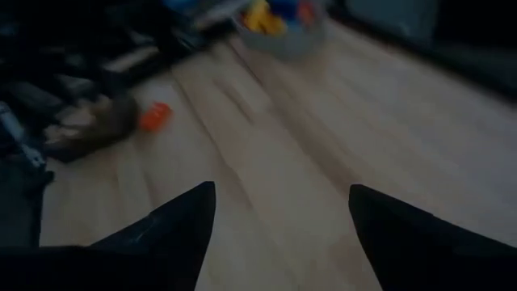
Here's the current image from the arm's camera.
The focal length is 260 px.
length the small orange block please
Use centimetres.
7.4 cm.
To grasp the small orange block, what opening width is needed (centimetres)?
4.7 cm.
